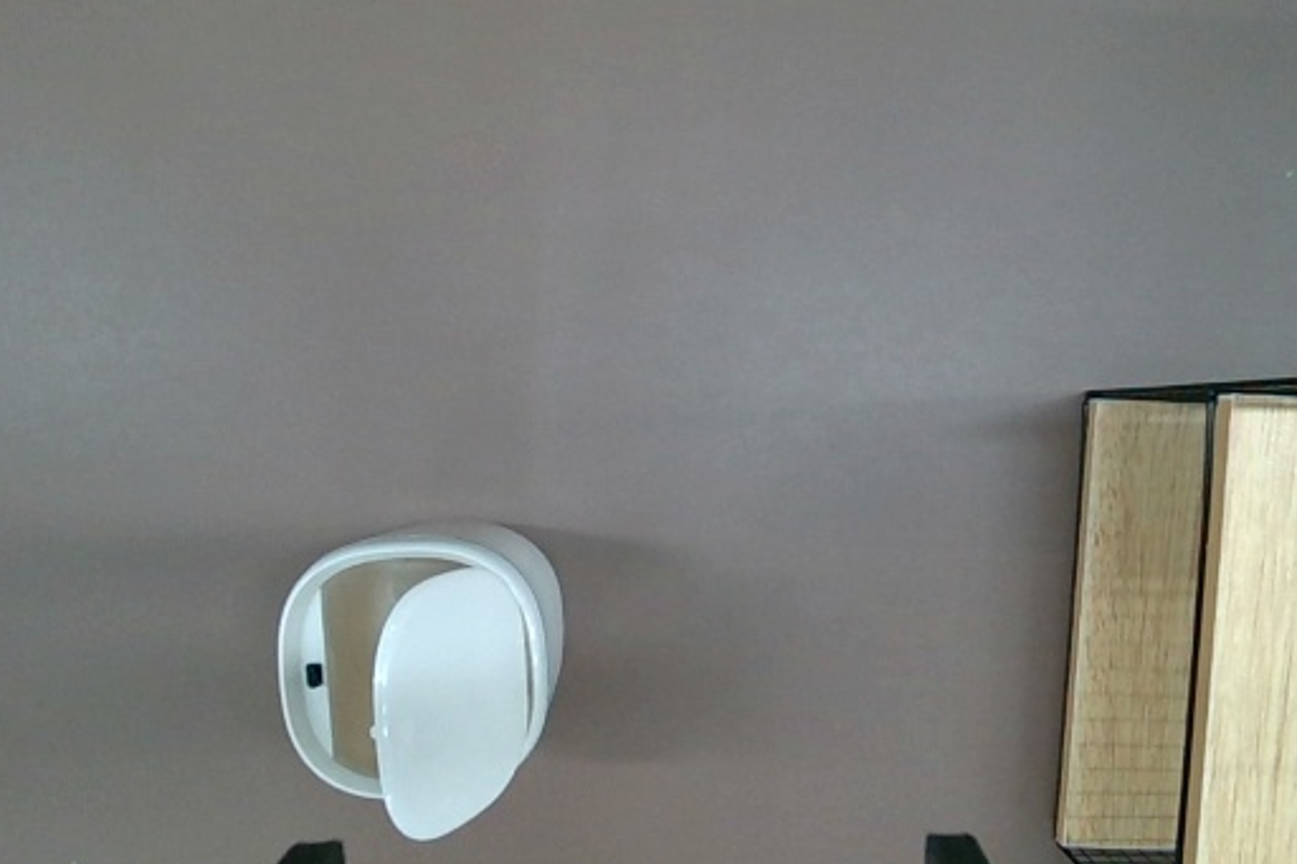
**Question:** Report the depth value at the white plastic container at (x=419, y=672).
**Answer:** 475 millimeters.

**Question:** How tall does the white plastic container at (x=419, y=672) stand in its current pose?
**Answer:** 234 millimeters.

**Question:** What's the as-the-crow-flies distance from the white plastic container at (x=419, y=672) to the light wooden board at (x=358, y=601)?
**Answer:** 53 millimeters.

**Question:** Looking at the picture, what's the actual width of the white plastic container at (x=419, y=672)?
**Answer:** 135 millimeters.

